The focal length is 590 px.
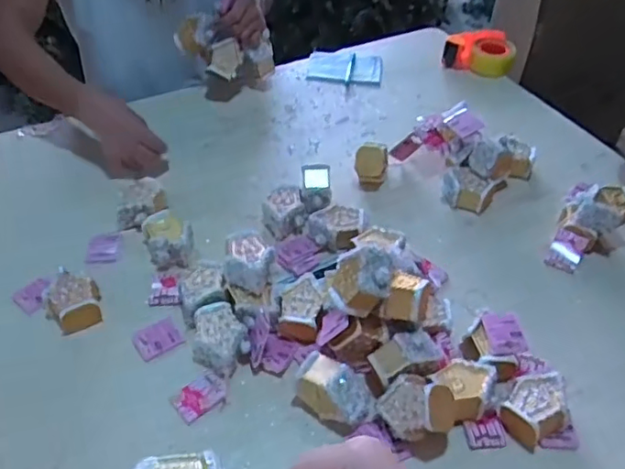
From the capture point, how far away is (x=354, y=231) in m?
0.879

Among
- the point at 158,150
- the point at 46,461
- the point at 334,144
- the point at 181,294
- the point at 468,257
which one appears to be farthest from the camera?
the point at 334,144

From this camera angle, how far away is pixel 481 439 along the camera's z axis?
27.34 inches

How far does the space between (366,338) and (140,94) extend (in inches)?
30.33

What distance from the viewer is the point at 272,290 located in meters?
0.793

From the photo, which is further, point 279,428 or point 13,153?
point 13,153

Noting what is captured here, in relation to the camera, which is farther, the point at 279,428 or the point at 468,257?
the point at 468,257

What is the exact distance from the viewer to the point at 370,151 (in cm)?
98.1

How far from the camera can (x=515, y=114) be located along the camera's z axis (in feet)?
3.819

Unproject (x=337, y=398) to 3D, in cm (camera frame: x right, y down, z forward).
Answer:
(2.8, 18.5, 66.9)

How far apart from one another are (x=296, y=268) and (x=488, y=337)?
0.949ft

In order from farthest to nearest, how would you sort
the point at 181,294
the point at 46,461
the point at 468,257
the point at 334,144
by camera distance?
the point at 334,144
the point at 468,257
the point at 181,294
the point at 46,461

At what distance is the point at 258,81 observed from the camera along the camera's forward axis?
4.014ft

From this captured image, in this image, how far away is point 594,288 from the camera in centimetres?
85.7

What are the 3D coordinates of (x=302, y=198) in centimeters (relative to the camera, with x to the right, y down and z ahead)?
(-1.5, -5.7, 93.7)

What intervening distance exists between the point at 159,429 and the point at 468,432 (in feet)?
1.198

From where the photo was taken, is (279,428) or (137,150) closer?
(279,428)

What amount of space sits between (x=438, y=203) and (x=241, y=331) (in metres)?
0.415

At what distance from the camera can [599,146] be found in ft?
3.539

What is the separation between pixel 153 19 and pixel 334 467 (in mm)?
1073

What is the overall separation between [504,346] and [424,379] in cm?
11.3

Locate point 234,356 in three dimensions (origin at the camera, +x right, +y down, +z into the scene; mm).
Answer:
(-98, 152, 737)

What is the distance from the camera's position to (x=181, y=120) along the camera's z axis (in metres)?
1.142
